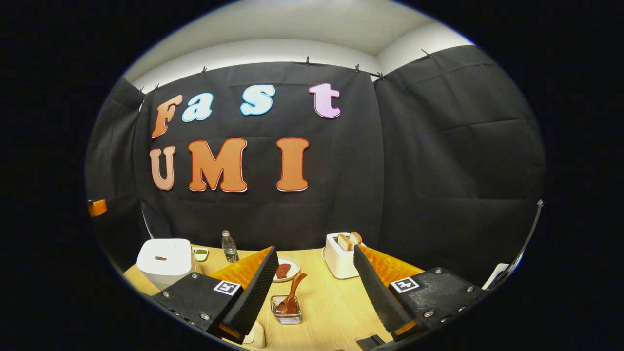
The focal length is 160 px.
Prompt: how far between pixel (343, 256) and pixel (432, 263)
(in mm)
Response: That's roughly 530 mm.

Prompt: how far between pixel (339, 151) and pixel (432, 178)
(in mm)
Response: That's roughly 525 mm.

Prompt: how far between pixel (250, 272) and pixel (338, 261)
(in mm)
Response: That's roughly 498 mm.

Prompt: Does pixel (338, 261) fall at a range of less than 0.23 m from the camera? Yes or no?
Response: no

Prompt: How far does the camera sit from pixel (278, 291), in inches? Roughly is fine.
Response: Somewhere near 16 in.

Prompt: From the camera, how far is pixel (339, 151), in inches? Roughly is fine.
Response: 33 in from the camera.

